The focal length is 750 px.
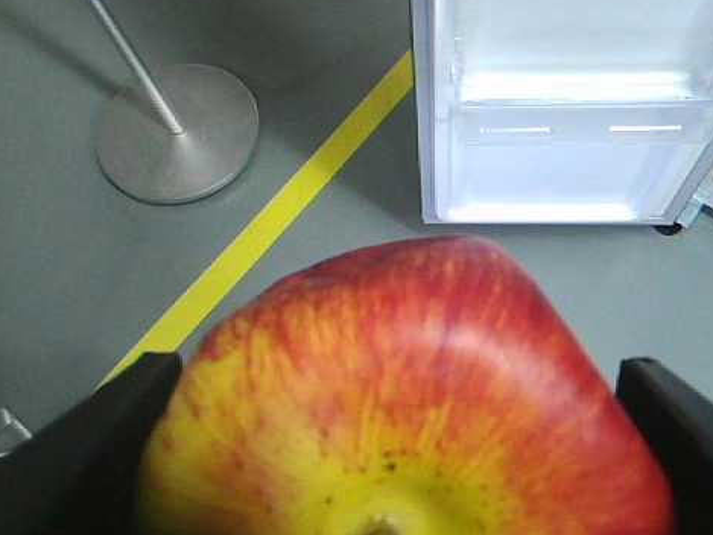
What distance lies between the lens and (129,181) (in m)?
1.280

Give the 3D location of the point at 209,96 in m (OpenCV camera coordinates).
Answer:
(-0.259, -0.303, 1.330)

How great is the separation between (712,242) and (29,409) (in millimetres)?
1065

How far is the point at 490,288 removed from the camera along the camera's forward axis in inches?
3.94

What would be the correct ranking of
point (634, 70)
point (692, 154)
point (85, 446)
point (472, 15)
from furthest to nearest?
point (692, 154)
point (634, 70)
point (472, 15)
point (85, 446)

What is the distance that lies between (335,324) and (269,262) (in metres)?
1.134

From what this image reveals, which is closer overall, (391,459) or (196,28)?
(391,459)

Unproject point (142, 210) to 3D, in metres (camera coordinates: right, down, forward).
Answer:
(-0.357, -0.097, 1.282)

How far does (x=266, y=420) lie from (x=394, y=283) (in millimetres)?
23

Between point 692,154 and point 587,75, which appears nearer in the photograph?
point 587,75

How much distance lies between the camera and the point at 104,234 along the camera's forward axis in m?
1.271

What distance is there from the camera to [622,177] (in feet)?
3.233

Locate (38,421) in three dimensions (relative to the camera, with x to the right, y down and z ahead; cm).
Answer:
(-46.7, 22.6, 117.0)

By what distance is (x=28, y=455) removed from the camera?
89 mm

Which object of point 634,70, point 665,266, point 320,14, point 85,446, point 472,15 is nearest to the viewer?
point 85,446

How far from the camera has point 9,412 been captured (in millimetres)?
1167

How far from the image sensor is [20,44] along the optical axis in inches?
57.33

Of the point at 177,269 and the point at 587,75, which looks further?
the point at 177,269

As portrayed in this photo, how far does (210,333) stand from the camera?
0.108 meters

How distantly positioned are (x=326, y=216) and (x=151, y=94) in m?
0.339

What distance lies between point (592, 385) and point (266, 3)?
1456 millimetres

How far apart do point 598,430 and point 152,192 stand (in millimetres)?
1237

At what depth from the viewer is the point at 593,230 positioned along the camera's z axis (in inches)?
46.38
